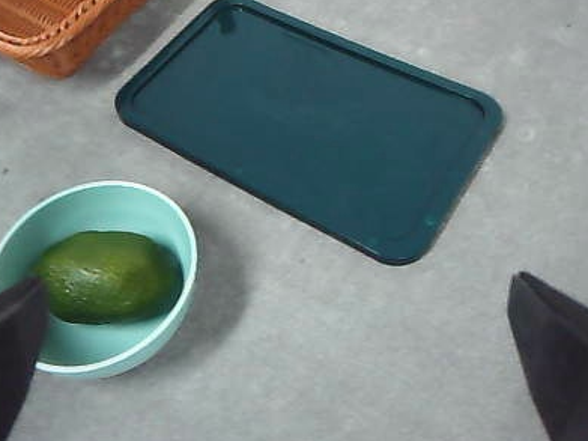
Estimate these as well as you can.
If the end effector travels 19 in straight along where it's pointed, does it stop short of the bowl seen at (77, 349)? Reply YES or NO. NO
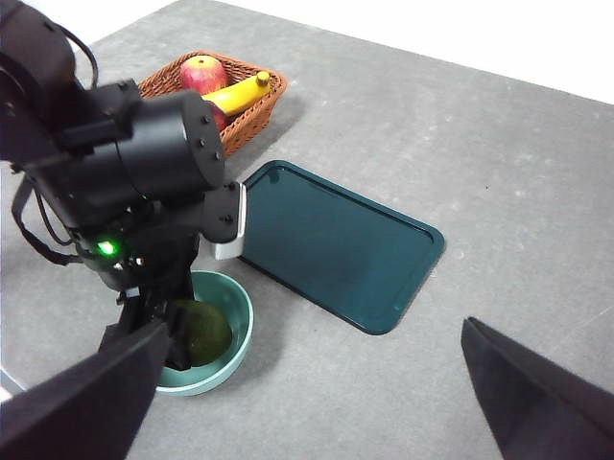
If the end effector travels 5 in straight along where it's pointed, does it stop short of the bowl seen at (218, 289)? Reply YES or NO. YES
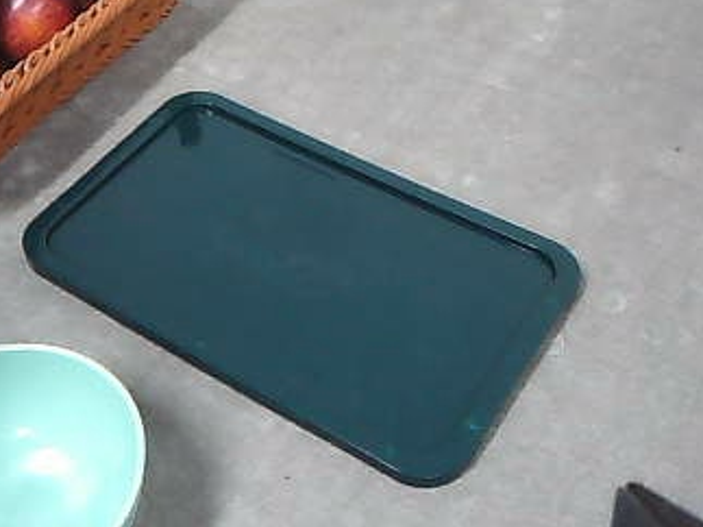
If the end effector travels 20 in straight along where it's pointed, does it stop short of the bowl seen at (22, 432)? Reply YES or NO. NO
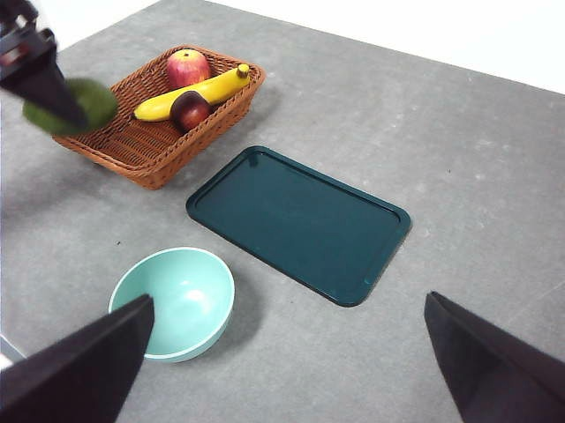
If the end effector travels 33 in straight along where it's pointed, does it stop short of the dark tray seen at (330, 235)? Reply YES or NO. NO
